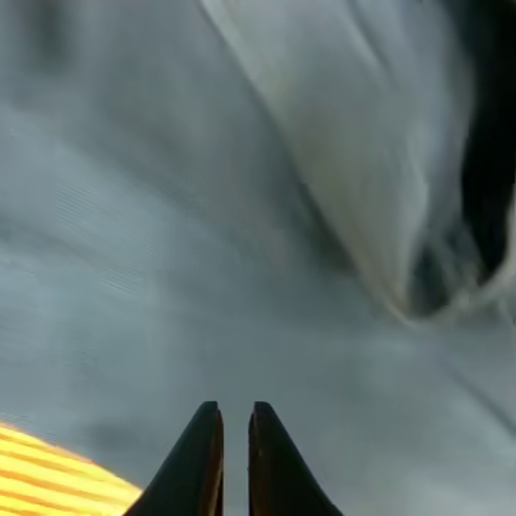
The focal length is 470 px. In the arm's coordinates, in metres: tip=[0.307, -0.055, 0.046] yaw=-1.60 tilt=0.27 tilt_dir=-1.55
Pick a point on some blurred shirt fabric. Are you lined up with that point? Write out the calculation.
Blurred shirt fabric: pixel (139, 215)
Going straight down, the gripper lands at: (184, 276)
Offset right in the picture: about -0.013 m
Offset up in the picture: about 0.022 m
Picture right, in the arm's axes = (cos(yaw), sin(yaw)) = (cos(-1.60), sin(-1.60)) = (-0.029, -1.000)
Picture up, in the arm's axes = (-sin(yaw), cos(yaw)) = (1.000, -0.029)
Move = offset right * picture right + offset up * picture up = -0.013 * (-0.029, -1.000) + 0.022 * (1.000, -0.029) = (0.022, 0.012) m
Target = tip + move = (0.307, -0.055) + (0.022, 0.012) = (0.329, -0.043) m
Length of the move = sqrt(0.022^2 + 0.012^2) = 0.025 m
Lined up (within 0.02 m)? 0.025 >= 0.02, so no
